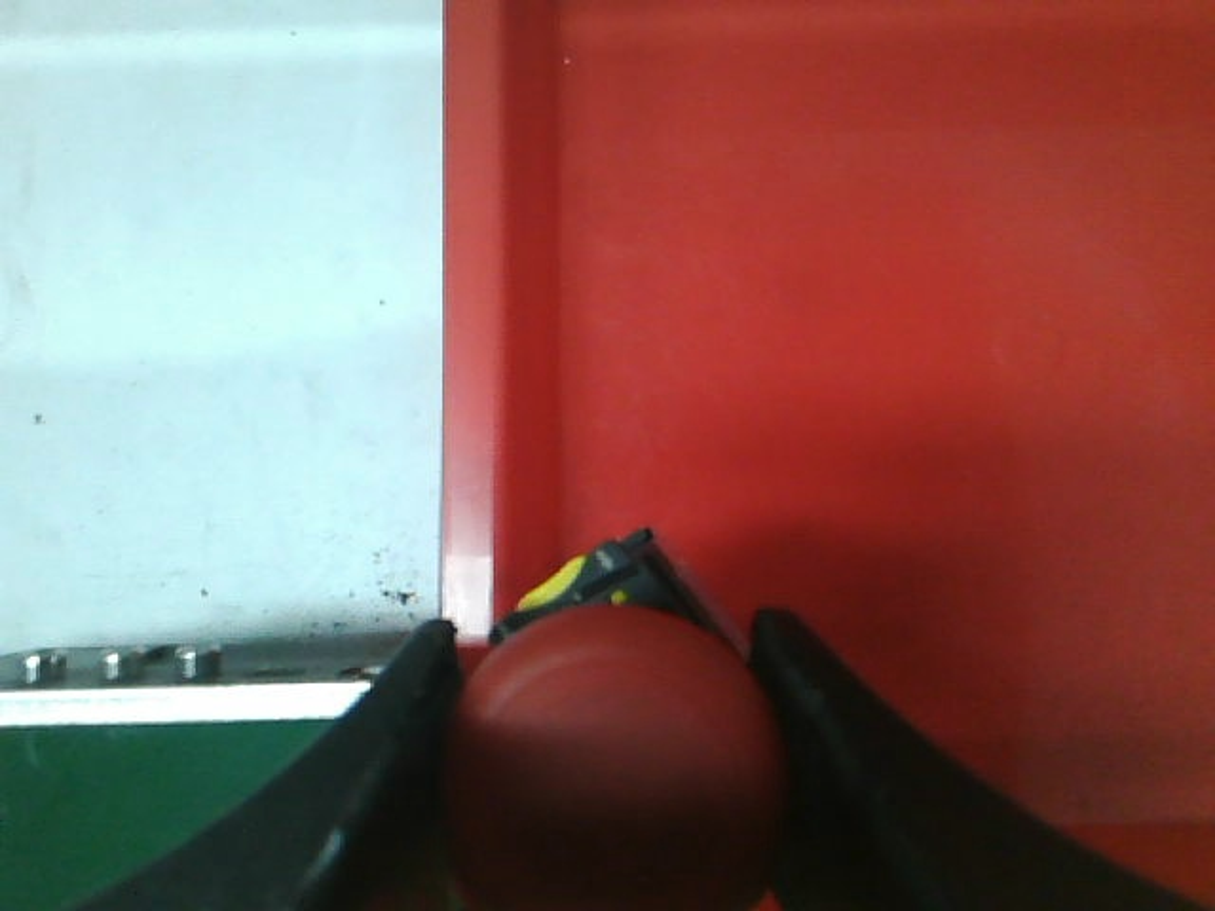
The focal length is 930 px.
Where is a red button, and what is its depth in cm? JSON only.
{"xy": [617, 769], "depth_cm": 8.7}
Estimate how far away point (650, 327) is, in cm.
23.2
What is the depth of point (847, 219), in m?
0.23
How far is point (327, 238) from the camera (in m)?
0.24
